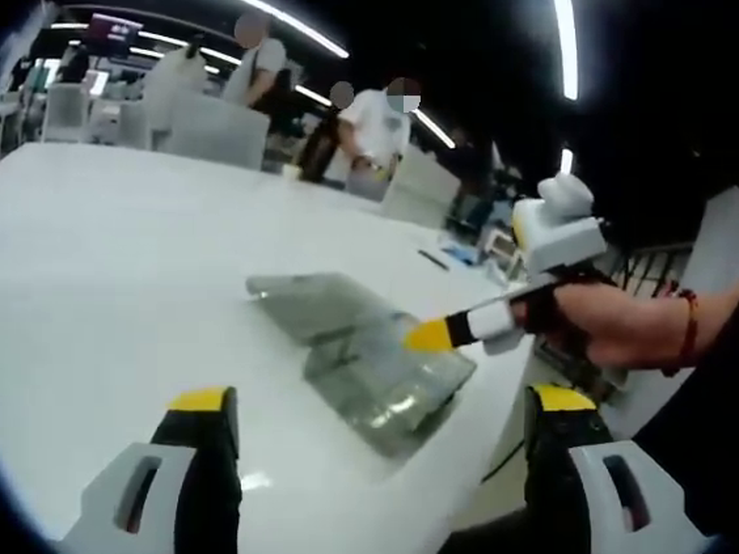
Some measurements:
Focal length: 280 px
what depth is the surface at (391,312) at 0.370 meters.
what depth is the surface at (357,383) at 0.269 meters.
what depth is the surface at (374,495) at 0.160 meters.
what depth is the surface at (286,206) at 0.748 meters.
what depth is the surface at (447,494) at 0.176 meters.
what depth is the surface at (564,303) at 0.179 meters.
